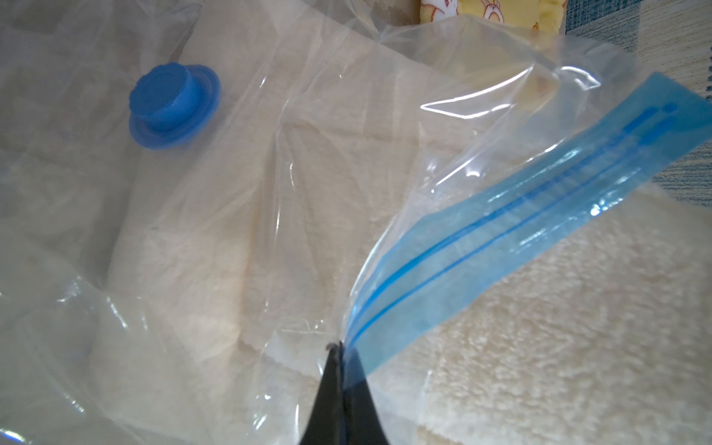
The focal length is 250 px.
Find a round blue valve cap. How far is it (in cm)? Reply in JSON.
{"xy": [173, 106], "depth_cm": 15.7}
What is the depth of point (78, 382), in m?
0.16
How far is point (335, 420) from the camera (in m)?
0.06
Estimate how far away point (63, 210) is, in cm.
15.1
